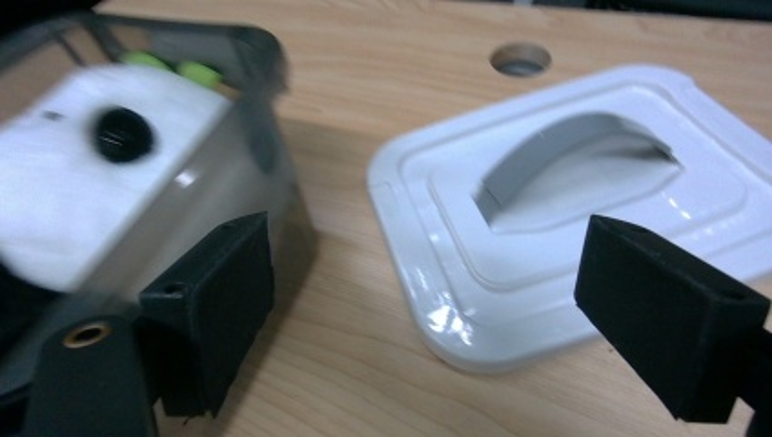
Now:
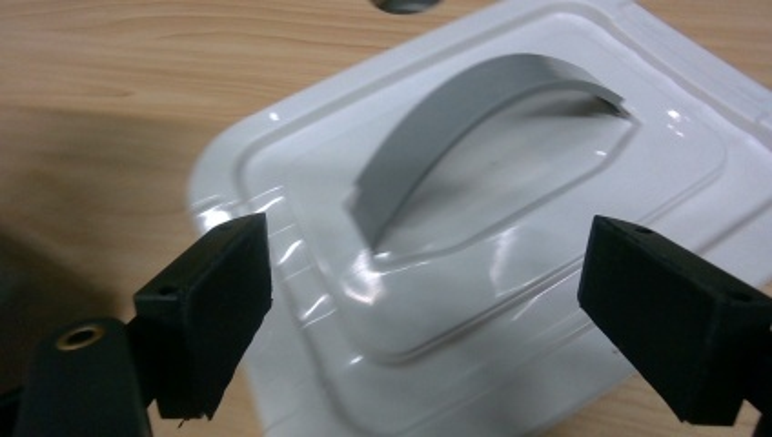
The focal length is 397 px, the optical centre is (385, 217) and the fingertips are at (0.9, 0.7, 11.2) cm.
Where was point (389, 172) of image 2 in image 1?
[501, 179]
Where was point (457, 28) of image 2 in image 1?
[557, 91]
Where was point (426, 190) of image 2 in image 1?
[526, 192]
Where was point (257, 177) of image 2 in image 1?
[412, 172]
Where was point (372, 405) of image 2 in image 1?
[478, 309]
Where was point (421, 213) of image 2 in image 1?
[521, 206]
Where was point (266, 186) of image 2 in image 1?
[418, 178]
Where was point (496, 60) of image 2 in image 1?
[583, 116]
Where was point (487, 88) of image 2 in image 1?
[577, 131]
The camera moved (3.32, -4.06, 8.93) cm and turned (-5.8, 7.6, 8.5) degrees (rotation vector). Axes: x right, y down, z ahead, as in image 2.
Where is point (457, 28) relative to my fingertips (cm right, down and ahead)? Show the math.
Same point in image 1: (557, 91)
Lens distortion: small
Corrected for the turn = (557, 91) rotated by (5.8, -7.6, -8.5) degrees = (480, 32)
Disparity in x = 480 − 457 = 23 px
Pixels from centre = 480 − 385 = 95 px
Depth = (focal length × move right − pixels from centre × move ahead) ÷ disparity = (397 × 3.32 − 95 × 8.93) ÷ 23 = (1318.04 − 848.35) ÷ 23 = 469.69 ÷ 23 = 20.4 cm
Right of the camera ≈ 3.8 cm
Down from the camera ≈ -9.9 cm
Offset = (right, down, depth) − fingertips = (3.8, -9.9, 20.4) − (0.9, 0.7, 11.2) = (2.9, -10.6, 9.2) cm
Would closing now pinch that exact spot? no
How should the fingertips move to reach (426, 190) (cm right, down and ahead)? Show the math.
Same point in image 1: (526, 192)
Lens distortion: small
Corrected for the turn = (526, 192) rotated by (5.8, -7.6, -8.5) degrees = (463, 137)
Disparity in y = 137 − 190 = -53 px
Pixels from centre = 137 − 217 = -80 px
Depth = (focal length × move down − pixels from centre × move ahead) ÷ disparity = (397 × (-4.06) − (-80) × 8.93) ÷ (-53) = (-1611.82 − (-714.4)) ÷ (-53) = -897.42 ÷ (-53) = 16.9 cm
Right of the camera = (x − centre x) × depth ÷ focal length = (426 − 385) × 16.9 ÷ 397 = 1.7 cm
Down from the camera = (y − centre y) × depth ÷ focal length = (190 − 217) × 16.9 ÷ 397 = -1.1 cm
Offset = (right, down, depth) − fingertips = (1.7, -1.1, 16.9) − (0.9, 0.7, 11.2) = (0.8, -1.8, 5.7) cm
Would closing now pinch that exact spot? no
